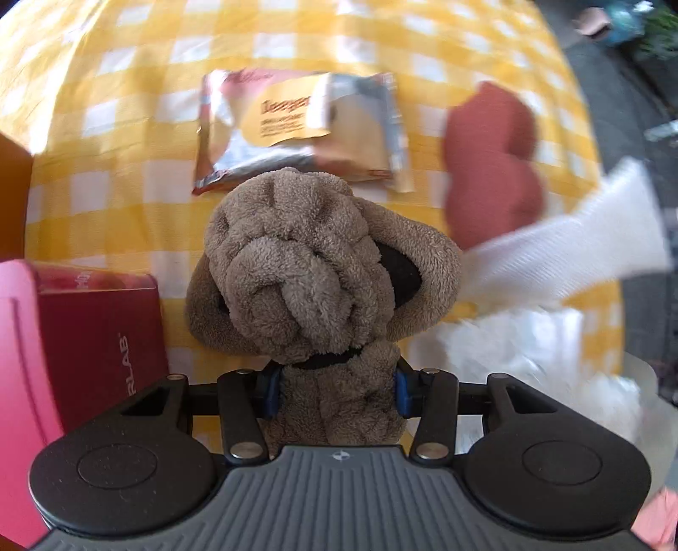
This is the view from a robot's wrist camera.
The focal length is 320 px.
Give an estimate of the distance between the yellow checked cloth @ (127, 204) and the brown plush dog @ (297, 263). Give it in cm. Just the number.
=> 14.0
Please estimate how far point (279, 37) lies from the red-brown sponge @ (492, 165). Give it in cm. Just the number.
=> 17.4
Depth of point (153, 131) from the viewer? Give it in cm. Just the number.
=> 15.8
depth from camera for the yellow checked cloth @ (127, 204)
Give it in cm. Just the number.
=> 16.0
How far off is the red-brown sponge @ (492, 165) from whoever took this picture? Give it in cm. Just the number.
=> 19.5
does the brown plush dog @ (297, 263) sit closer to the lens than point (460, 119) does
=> yes
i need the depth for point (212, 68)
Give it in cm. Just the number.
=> 15.7
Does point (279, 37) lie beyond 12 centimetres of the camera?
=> yes
